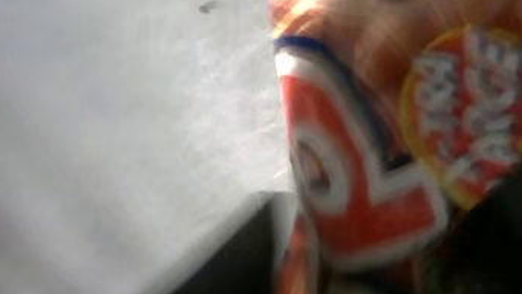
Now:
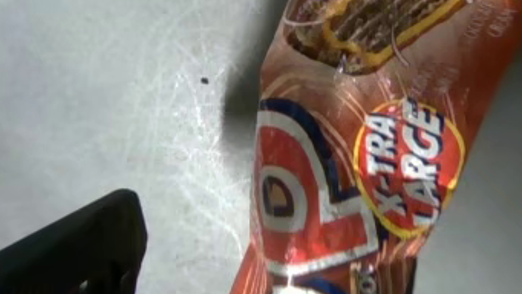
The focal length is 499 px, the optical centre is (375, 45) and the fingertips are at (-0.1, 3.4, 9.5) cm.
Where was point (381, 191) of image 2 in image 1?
[441, 157]
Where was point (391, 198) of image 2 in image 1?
[455, 163]
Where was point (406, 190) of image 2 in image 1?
[473, 151]
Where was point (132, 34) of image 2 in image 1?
out of view
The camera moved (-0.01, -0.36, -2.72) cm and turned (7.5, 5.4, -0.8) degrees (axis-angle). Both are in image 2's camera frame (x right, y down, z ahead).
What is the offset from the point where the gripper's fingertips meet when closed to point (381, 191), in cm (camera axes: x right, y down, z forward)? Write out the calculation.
Match in image 1: (441, 157)
Lens distortion: small
Without the rotation = (441, 157) rotated by (-7.5, -5.4, 0.8) degrees = (393, 228)
Parallax in y = 228 - 191 = 37 px
Pixels from centre = 228 - 45 = 183 px
Depth = (focal length * move down - pixels from centre * move ahead) / parallax = (499 * (-0.36) - 183 * (-2.72)) / 37 = (-179.64 - (-497.76)) / 37 = 318.12 / 37 = 8.6 cm
Right of the camera = (x - centre x) * depth / focal length = (381 - 375) * 8.6 / 499 = 0.1 cm
Down from the camera = (y - centre y) * depth / focal length = (191 - 45) * 8.6 / 499 = 2.5 cm
From the fingertips = (right, down, depth) - fingertips = (0.1, 2.5, 8.6) - (-0.1, 3.4, 9.5) = (0.2, -0.9, -0.9) cm
Would closing now pinch that exact spot? maybe
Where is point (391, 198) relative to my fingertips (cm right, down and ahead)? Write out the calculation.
Match in image 1: (455, 163)
Lens distortion: small
Without the rotation = (455, 163) rotated by (-7.5, -5.4, 0.8) degrees = (407, 234)
Parallax in y = 234 - 198 = 36 px
Pixels from centre = 234 - 45 = 189 px
Depth = (focal length * move down - pixels from centre * move ahead) / parallax = (499 * (-0.36) - 189 * (-2.72)) / 36 = (-179.64 - (-514.08)) / 36 = 334.44 / 36 = 9.3 cm
Right of the camera = (x - centre x) * depth / focal length = (391 - 375) * 9.3 / 499 = 0.3 cm
Down from the camera = (y - centre y) * depth / focal length = (198 - 45) * 9.3 / 499 = 2.9 cm
From the fingertips = (right, down, depth) - fingertips = (0.3, 2.9, 9.3) - (-0.1, 3.4, 9.5) = (0.4, -0.5, -0.2) cm
Would closing now pinch that exact spot? yes
